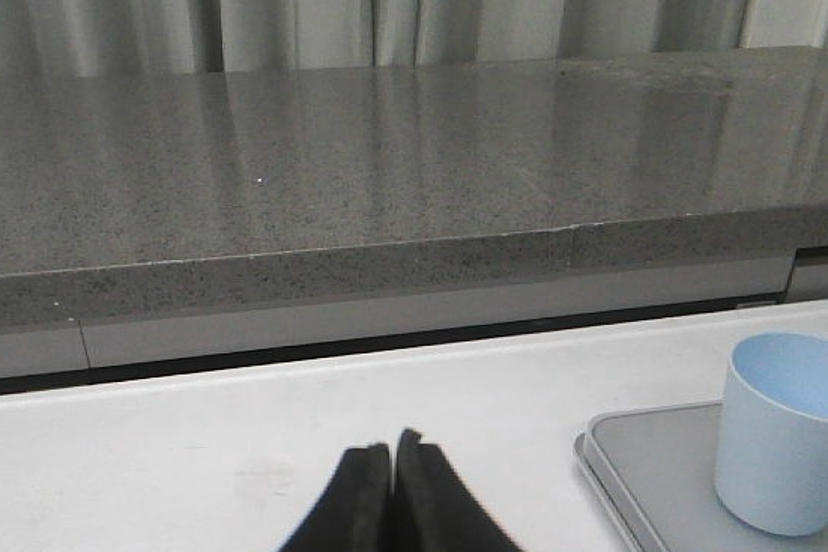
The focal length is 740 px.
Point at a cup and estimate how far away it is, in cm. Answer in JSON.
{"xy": [795, 432], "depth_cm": 33.3}
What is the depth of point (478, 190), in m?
0.631
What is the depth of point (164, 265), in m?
0.515
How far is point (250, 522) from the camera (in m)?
0.435
